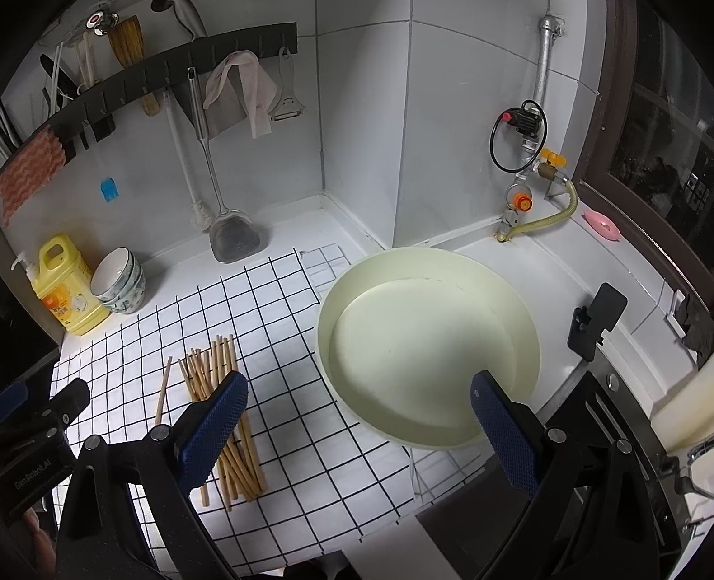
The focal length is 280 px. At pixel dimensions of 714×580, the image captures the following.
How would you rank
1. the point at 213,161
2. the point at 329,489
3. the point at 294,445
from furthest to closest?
the point at 213,161 > the point at 294,445 > the point at 329,489

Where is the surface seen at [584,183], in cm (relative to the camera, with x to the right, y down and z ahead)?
(51.5, -25.2, 43.8)

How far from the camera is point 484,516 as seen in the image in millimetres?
221

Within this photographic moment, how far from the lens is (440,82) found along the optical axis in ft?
0.90

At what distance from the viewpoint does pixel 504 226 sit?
510 millimetres

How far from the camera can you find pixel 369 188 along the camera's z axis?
444 mm

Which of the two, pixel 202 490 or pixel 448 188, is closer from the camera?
pixel 202 490

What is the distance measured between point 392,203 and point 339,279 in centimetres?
14.6

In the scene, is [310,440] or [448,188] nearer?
[310,440]

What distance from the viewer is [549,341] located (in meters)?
0.39

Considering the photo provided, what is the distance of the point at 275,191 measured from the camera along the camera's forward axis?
556mm

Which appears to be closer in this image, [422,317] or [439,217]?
[422,317]

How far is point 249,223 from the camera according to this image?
484 mm

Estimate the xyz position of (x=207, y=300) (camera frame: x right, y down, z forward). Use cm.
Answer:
(-25.9, 1.5, 43.2)

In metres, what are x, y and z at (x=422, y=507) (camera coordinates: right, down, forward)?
(0.075, 0.247, 0.238)

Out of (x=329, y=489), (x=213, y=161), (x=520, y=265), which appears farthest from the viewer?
(x=520, y=265)

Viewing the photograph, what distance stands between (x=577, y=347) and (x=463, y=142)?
394mm

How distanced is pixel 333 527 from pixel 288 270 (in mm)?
400

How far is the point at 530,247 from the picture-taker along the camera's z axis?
1.701 feet

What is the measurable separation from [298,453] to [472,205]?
1.661 ft

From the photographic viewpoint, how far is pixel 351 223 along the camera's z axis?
53.8 centimetres

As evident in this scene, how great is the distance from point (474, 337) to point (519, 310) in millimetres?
77

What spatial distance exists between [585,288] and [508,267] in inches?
7.01
